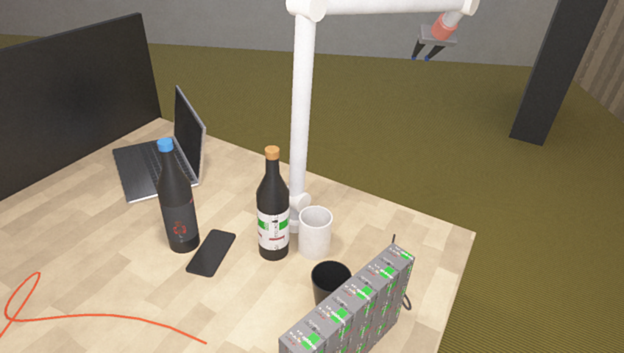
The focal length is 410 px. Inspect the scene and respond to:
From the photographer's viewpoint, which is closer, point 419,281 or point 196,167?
point 419,281

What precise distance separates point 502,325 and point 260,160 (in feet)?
3.828

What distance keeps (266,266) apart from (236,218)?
0.192 m

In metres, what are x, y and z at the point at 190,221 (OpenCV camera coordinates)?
(-0.286, 0.107, 0.960)

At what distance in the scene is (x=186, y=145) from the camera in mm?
1279

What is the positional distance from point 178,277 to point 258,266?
0.186 metres

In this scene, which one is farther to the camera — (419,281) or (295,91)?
(419,281)

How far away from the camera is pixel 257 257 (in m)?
1.001

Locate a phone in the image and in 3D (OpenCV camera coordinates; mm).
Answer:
[210, 253], at (-248, 188, 995)

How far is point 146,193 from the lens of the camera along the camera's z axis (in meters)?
1.162

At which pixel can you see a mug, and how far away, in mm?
(314, 237), 955 mm

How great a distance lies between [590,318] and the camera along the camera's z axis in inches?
65.58

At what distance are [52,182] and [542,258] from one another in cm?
203.2

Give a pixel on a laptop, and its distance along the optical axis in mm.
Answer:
(146, 157), 1307 mm

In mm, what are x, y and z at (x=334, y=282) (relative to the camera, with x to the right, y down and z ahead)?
(50, 238, 909)

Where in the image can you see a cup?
[328,279]

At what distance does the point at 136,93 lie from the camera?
1410 mm

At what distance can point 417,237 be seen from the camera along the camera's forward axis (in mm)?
1083

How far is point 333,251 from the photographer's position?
1.030 metres

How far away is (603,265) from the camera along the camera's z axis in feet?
6.250

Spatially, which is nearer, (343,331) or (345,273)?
(343,331)
